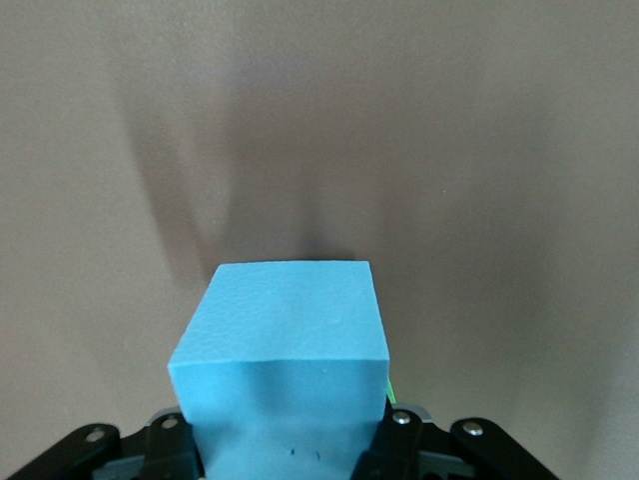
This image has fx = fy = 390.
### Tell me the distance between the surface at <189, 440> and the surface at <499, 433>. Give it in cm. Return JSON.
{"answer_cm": 8.4}

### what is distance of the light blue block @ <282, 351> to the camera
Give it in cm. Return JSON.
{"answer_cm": 10.0}

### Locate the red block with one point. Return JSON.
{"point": null}

